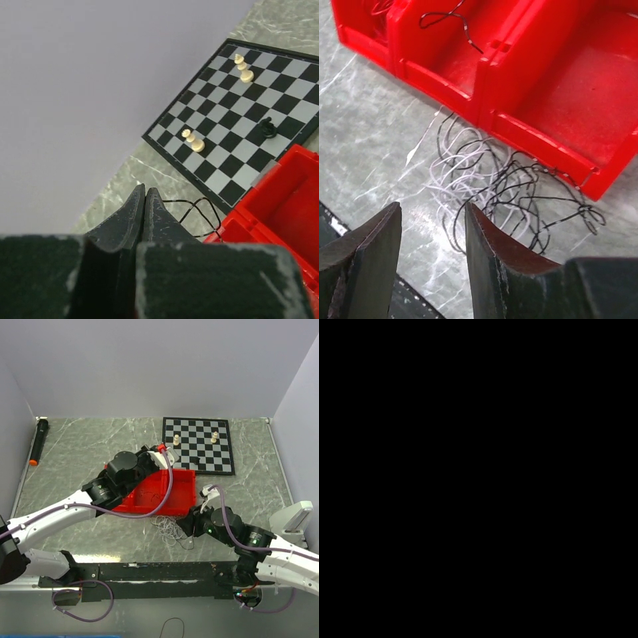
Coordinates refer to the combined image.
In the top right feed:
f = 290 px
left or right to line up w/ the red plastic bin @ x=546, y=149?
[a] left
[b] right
b
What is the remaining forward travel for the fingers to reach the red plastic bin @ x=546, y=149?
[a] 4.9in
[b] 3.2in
b
